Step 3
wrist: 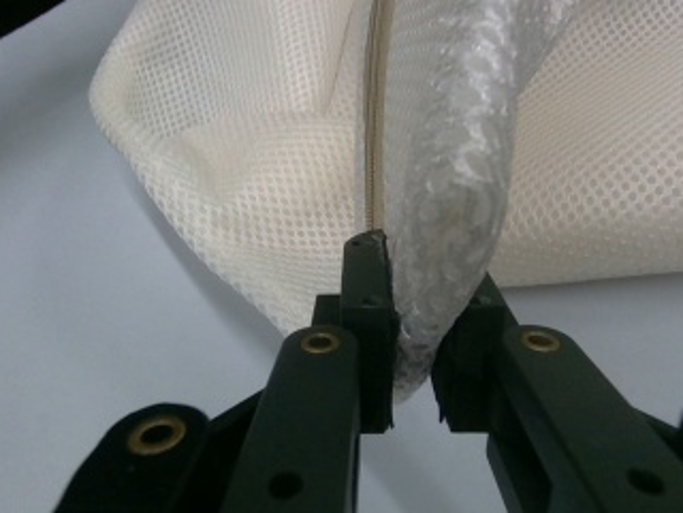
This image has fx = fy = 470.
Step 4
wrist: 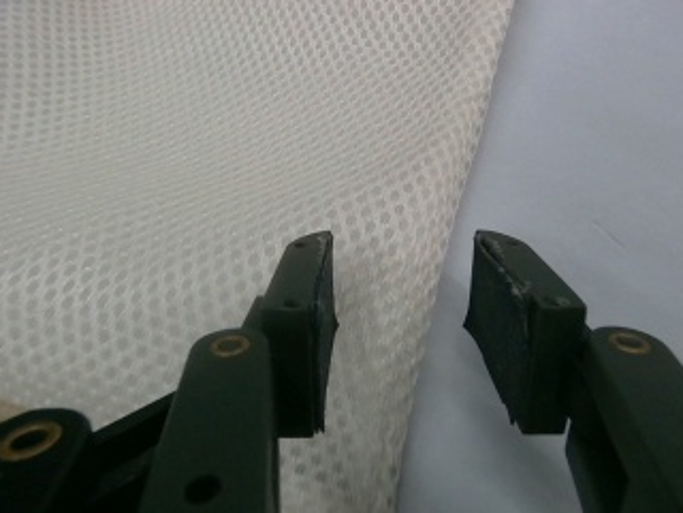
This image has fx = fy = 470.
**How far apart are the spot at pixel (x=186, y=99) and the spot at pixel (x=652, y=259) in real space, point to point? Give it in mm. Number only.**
163

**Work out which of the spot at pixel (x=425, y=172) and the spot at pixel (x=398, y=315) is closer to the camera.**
spot at pixel (x=398, y=315)

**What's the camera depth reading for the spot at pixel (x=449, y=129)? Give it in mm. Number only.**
140

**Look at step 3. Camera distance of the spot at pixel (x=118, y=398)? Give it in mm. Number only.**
208

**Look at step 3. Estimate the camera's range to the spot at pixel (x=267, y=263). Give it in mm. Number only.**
182

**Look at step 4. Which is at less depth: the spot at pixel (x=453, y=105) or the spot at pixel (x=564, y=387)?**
spot at pixel (x=564, y=387)

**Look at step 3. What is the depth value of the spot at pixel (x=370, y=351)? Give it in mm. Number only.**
78

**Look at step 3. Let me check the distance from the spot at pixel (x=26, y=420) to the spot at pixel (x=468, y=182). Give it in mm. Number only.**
235

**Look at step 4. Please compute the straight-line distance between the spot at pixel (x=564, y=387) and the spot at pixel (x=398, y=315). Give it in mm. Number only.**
43

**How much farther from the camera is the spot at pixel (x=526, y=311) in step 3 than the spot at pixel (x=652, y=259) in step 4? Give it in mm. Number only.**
59

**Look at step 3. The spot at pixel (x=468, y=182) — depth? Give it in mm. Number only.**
65

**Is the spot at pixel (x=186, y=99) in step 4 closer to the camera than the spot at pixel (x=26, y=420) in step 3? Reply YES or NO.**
YES

